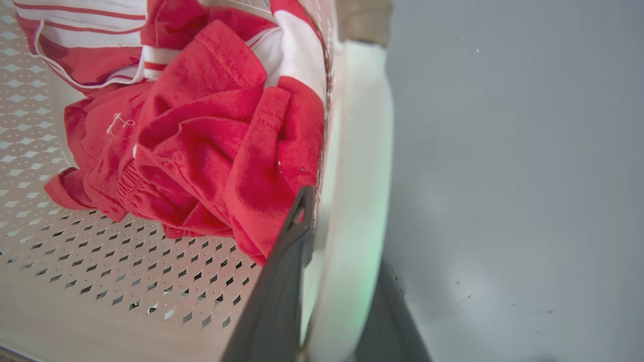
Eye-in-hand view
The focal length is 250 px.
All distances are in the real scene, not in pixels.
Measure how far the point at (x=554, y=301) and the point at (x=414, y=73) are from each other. 0.47 m
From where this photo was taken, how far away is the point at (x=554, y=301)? 0.41 m
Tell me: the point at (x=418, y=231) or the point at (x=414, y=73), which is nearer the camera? The point at (x=414, y=73)
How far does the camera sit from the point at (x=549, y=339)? 0.44 m
